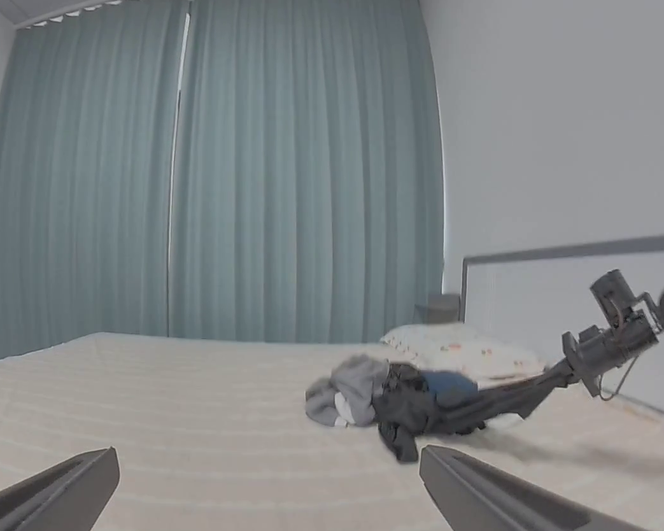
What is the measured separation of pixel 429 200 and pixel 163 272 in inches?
67.55

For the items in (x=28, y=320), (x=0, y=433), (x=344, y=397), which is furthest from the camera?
(x=28, y=320)

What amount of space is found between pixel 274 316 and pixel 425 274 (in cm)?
97.3

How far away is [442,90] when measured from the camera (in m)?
2.022

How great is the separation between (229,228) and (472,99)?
1.558 m

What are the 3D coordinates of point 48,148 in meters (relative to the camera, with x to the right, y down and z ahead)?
(-1.953, -0.893, 1.741)

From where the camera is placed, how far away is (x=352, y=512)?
1.287 feet

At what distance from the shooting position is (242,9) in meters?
1.966

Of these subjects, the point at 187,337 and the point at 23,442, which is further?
the point at 187,337

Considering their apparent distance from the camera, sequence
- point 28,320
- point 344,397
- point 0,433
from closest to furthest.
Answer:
point 0,433 < point 344,397 < point 28,320

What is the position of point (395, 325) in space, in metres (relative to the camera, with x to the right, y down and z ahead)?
(0.395, 0.366, 2.040)

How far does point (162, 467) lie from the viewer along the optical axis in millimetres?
433

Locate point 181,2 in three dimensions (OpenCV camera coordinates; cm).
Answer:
(-100.3, -197.8, 190.6)

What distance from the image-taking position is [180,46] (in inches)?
74.50

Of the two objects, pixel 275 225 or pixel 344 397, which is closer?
pixel 344 397

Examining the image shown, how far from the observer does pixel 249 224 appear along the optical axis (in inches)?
75.53

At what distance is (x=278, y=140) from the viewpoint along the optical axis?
1.962 meters

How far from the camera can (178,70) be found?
1.885m

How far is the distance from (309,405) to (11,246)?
2.468m

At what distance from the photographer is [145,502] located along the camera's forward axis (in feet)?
1.109

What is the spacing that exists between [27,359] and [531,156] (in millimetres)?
2100

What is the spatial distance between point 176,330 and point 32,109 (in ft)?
6.787

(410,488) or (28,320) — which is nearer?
(410,488)
